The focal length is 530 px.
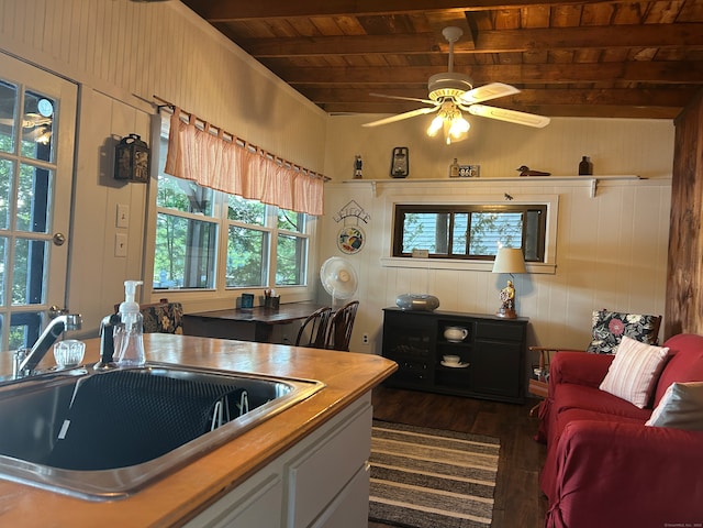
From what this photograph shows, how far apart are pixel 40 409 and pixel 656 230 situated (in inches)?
195

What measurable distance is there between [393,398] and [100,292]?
2.70 meters

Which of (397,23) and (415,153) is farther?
(415,153)

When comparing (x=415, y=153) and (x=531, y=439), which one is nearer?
(x=531, y=439)

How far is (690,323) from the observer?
12.3ft

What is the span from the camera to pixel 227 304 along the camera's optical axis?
4277mm

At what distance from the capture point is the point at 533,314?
5023 mm

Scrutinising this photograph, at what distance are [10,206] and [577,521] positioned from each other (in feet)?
9.16

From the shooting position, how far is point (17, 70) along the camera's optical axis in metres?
2.46

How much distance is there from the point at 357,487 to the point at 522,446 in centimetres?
242

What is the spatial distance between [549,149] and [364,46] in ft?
7.22

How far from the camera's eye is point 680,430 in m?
1.99

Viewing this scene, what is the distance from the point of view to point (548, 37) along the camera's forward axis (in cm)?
358

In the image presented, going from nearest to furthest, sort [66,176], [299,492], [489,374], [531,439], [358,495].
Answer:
[299,492], [358,495], [66,176], [531,439], [489,374]

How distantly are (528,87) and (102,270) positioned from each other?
381 cm

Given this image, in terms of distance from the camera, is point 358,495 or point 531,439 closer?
point 358,495

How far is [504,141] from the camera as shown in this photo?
17.1 ft

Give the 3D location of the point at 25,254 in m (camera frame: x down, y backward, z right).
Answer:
(-0.05, -2.58, -1.59)

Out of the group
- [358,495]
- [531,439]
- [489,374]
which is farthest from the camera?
[489,374]

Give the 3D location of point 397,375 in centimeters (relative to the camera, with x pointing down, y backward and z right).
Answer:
(108, -512, 44)

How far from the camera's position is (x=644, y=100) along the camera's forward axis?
14.9 ft

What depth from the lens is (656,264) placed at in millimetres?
4723

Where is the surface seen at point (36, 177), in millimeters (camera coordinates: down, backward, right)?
(-429, -2627, -1566)
